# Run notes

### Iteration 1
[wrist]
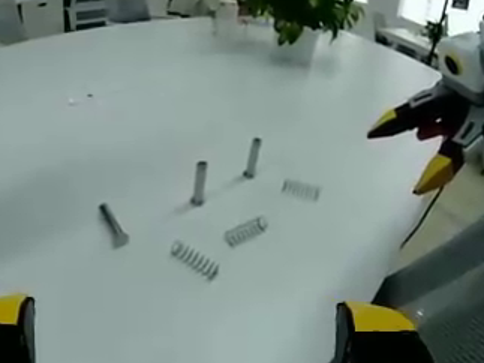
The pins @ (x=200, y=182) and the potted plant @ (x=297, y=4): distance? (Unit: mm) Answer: 704 mm
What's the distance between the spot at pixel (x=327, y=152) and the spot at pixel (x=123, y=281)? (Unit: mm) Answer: 395 mm
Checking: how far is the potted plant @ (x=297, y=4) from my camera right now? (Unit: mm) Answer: 799 mm

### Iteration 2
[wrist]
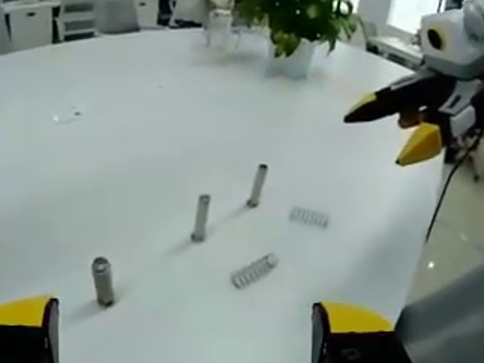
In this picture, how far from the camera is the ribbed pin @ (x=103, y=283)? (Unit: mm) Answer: 230 mm
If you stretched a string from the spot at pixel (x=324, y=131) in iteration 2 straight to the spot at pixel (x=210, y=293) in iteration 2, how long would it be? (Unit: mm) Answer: 453 mm
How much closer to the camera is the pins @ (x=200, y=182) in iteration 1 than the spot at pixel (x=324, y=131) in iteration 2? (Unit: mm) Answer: 279 mm
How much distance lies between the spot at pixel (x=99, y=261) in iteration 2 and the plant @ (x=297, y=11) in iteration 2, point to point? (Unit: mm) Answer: 812 mm
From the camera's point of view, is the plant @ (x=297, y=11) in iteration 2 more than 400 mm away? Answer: yes
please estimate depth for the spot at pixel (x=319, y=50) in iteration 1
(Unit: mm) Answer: 1201 mm
